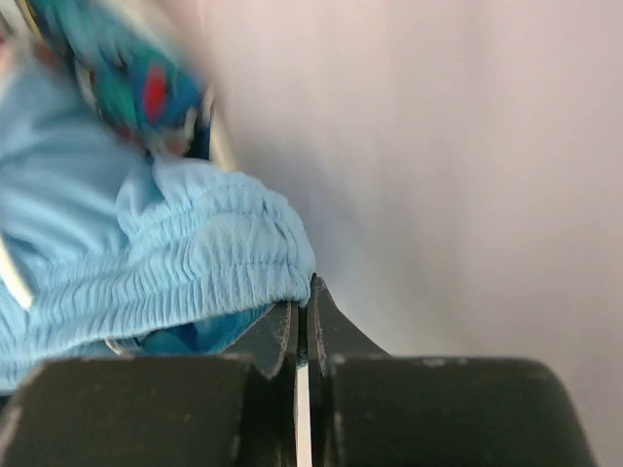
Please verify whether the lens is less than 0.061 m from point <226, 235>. No.
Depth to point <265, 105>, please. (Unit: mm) Approx. 272 mm.
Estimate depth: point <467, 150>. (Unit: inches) Approx. 8.7 in.
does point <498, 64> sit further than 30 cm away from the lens No.
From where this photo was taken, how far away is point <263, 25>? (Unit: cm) Approx. 26.3 cm.
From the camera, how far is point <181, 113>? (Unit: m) Approx. 0.277 m.
